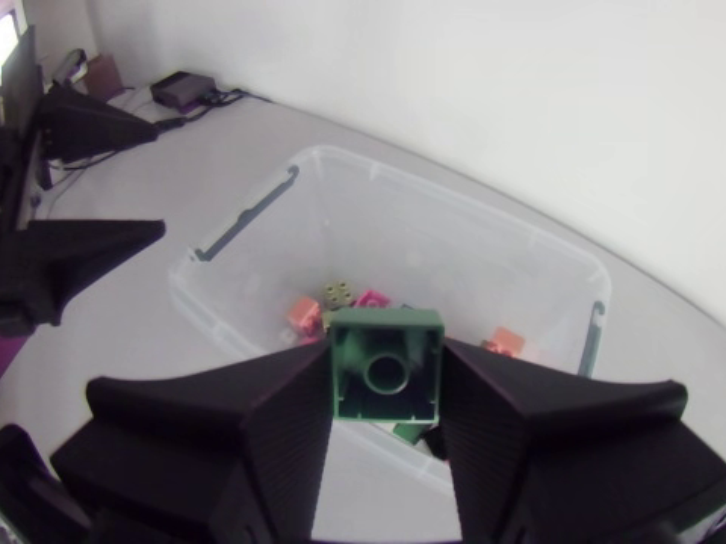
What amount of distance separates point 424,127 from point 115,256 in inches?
20.47

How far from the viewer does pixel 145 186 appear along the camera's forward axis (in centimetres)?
57.1

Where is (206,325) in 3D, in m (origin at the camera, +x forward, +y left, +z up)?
(0.205, 0.101, -0.035)

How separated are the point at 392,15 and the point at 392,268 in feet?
1.285

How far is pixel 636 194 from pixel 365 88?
0.483 metres

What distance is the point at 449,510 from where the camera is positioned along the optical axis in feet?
0.871

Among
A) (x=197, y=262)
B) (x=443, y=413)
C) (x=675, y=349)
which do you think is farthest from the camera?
(x=675, y=349)

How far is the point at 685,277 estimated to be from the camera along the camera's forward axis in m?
0.369

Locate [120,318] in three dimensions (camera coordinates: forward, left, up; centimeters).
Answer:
(40.0, 34.8, -7.0)

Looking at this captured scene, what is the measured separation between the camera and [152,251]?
0.470m

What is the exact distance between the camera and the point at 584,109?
34.3 cm

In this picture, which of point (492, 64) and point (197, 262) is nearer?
point (197, 262)

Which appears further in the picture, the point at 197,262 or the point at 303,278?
the point at 303,278

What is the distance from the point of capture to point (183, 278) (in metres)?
0.225

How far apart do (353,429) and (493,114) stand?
1.518 ft

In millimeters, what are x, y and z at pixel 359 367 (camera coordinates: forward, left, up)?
(92, 1, -26)

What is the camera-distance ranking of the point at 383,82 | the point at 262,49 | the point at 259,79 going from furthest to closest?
the point at 259,79, the point at 262,49, the point at 383,82

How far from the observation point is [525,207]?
19.74 inches

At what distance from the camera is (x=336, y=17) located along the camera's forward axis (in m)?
0.473

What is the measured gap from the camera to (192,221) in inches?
19.79

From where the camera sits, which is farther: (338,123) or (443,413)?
(338,123)

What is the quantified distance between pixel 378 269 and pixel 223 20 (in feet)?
2.503

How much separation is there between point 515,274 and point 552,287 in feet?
0.112
